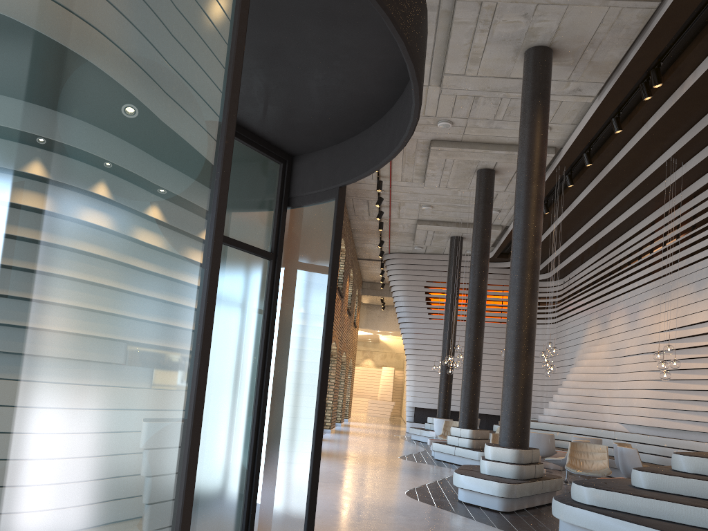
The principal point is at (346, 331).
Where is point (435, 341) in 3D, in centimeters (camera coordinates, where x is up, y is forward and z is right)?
(-33, 2076, 303)

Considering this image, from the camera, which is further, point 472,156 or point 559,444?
point 559,444

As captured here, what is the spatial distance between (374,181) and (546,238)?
17.1 feet

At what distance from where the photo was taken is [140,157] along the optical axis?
4.35 ft

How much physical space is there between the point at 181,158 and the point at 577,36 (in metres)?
8.01

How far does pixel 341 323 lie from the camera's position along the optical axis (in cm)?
1783

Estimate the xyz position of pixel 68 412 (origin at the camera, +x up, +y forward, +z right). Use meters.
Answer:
(-0.16, 1.23, -0.56)

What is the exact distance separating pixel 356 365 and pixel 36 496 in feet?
133

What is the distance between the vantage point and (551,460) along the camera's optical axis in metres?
10.5

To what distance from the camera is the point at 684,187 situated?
1094 centimetres

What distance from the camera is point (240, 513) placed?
3.74 metres

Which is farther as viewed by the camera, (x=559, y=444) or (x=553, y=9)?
(x=559, y=444)

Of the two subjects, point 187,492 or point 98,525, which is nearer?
point 98,525

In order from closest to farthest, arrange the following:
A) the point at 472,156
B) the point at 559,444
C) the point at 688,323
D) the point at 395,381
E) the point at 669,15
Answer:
the point at 669,15, the point at 688,323, the point at 472,156, the point at 559,444, the point at 395,381

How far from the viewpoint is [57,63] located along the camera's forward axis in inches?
49.2

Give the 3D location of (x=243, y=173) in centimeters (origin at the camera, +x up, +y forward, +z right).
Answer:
(96, 370, -63)

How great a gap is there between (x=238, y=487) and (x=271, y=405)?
54 cm

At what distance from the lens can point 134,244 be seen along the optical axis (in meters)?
1.31

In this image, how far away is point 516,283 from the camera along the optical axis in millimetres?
7837

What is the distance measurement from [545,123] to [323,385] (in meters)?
6.03

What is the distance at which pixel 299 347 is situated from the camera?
382cm

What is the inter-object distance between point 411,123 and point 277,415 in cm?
198

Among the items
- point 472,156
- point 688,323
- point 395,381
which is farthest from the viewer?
point 395,381
